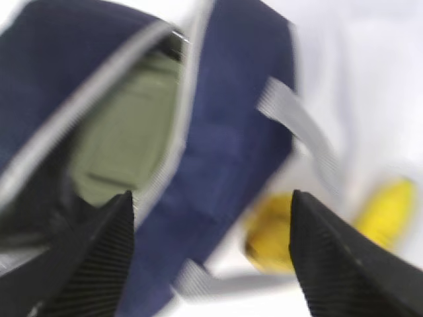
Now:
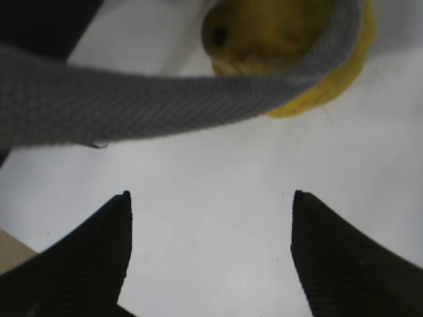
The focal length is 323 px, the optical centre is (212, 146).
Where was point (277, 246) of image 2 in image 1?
out of view
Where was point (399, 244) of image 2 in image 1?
out of view
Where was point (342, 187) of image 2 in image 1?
out of view
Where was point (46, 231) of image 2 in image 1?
out of view
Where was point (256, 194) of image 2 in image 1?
out of view
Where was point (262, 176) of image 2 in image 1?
out of view
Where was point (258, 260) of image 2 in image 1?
out of view
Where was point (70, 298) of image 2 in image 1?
on the gripper
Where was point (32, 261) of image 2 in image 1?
on the gripper
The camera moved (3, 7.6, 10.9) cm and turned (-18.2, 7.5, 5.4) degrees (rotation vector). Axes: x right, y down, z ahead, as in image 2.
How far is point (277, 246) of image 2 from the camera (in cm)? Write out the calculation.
In image 1: out of view, so can't triangulate
Estimated depth ≈ 22.7 cm
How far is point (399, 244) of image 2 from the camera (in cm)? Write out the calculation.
In image 1: out of view, so can't triangulate
Estimated depth ≈ 20.4 cm
